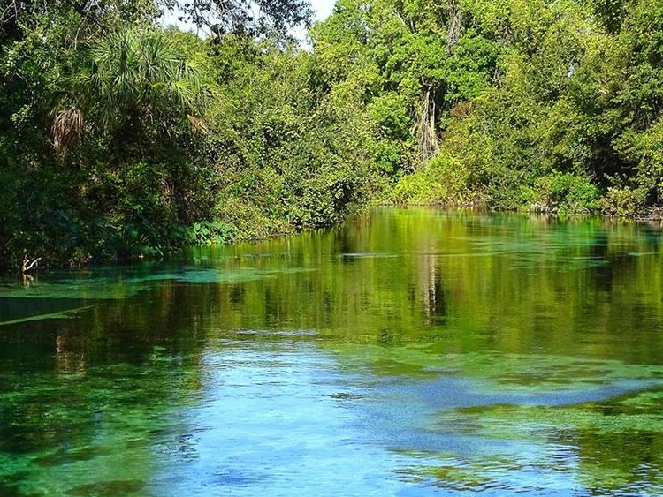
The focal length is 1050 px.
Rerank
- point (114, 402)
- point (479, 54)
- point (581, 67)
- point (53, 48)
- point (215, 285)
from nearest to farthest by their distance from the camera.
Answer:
point (114, 402) → point (215, 285) → point (53, 48) → point (581, 67) → point (479, 54)

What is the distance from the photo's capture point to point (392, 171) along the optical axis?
61.7 m

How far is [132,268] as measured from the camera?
18.2 meters

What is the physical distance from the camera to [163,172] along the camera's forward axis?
21626mm

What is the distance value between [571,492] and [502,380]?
3.13 metres

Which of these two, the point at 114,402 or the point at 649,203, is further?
the point at 649,203

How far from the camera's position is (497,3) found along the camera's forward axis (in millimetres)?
60715

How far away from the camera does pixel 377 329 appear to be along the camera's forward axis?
1190 centimetres

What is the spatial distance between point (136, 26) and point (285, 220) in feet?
28.9

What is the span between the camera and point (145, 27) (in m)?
20.3

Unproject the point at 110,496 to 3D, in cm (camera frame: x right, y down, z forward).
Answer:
(-121, 136, 582)

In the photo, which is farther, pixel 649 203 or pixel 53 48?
pixel 649 203

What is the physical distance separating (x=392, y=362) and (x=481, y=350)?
3.45 ft

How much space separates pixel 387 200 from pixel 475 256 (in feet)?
118

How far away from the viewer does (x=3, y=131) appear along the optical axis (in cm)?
1770

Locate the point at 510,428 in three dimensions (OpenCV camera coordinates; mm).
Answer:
(1219, 1228, 7178)

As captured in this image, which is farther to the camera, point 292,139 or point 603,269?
point 292,139

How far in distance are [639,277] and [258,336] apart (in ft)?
26.3

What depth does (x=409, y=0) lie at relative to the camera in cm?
6307

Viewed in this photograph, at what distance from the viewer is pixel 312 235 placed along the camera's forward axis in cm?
2832

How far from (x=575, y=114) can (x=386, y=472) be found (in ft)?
111

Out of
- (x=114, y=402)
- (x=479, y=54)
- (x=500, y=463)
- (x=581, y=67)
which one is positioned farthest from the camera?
(x=479, y=54)

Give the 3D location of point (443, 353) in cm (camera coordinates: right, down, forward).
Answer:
(109, 103, 1030)
